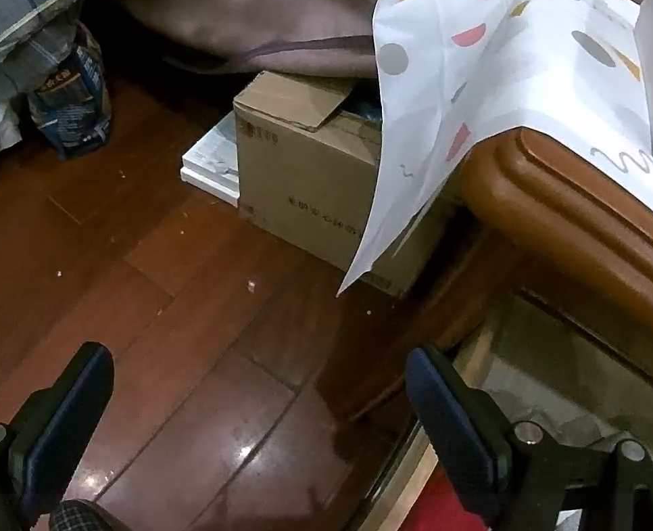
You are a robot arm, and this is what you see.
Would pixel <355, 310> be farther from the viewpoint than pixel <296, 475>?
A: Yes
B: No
A
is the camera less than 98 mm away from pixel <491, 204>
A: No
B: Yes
A
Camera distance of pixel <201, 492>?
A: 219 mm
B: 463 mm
B
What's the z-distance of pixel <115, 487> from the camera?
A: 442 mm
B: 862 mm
A
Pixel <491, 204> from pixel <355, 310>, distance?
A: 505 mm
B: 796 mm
A
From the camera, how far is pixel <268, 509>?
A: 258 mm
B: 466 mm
B
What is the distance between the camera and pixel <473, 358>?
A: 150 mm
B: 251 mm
B
